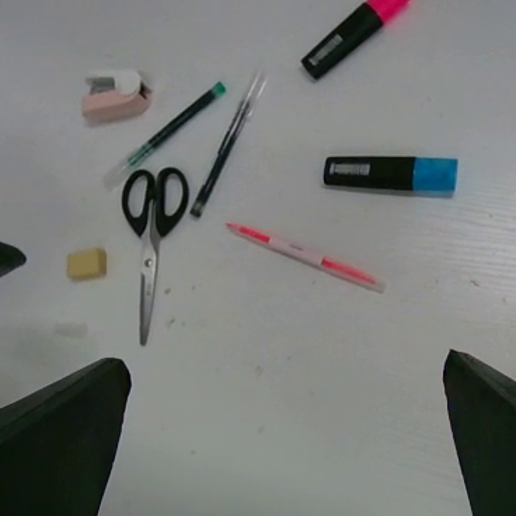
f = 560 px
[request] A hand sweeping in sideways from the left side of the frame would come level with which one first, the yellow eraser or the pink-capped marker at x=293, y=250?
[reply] the yellow eraser
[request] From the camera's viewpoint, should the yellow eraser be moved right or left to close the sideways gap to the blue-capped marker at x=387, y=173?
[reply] right
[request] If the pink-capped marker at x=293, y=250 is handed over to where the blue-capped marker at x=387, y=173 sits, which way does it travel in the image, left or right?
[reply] right
